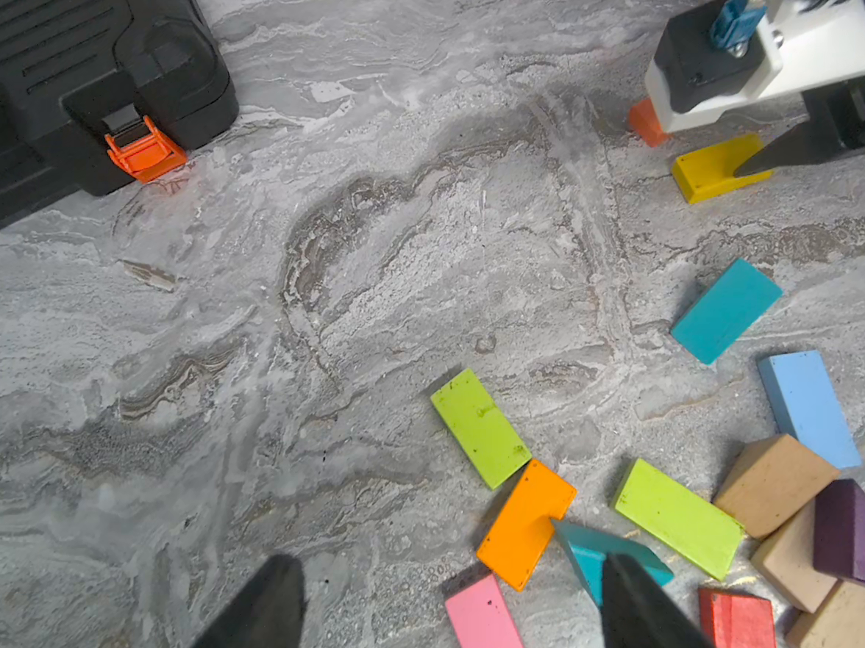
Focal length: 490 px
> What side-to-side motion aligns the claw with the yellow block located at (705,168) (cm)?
Right: 17.0 centimeters
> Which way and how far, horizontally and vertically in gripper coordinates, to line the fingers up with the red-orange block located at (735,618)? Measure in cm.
Right: 14.0 centimeters and down: 15.2 centimeters
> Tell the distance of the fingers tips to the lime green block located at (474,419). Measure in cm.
19.2 centimeters
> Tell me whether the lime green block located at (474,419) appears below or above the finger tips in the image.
Above
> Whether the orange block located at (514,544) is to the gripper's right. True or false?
True
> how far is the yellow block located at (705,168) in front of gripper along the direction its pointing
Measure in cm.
27.1 centimeters
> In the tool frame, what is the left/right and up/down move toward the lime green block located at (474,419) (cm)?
Right: 1.3 centimeters and down: 9.6 centimeters
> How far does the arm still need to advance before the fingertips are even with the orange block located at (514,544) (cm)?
11.8 centimeters
